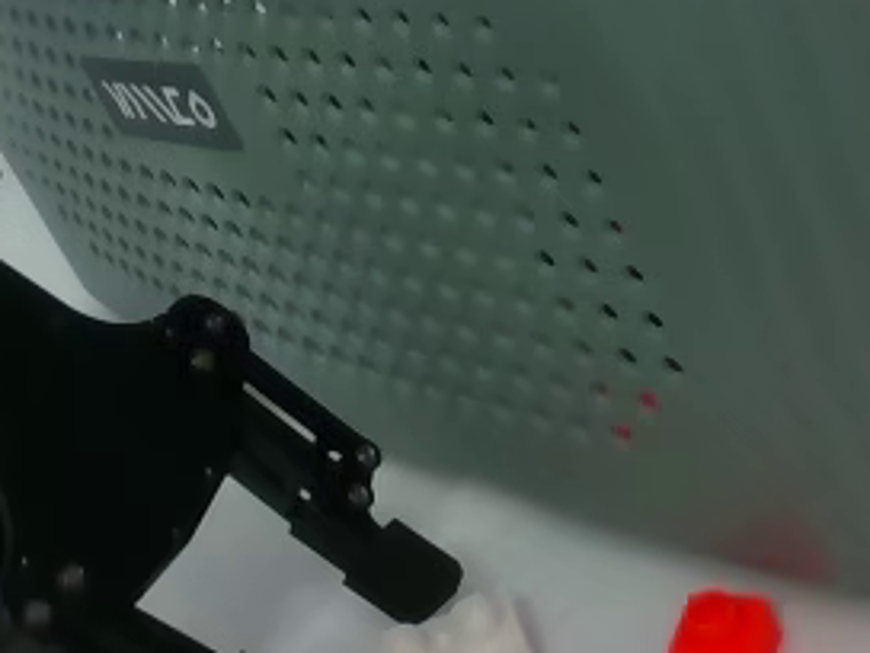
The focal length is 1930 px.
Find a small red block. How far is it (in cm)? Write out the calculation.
Pixel: (730, 635)
Opposite edges: (670, 643), (778, 643)
Apparent size = 778 - 670 = 108 px
True size: about 1.9 cm
Depth = focal length * true size / apparent size = 1930 * 1.9 / 108 = 34.0 cm
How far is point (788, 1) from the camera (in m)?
0.288
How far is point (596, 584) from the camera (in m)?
0.396
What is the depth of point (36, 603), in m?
0.332
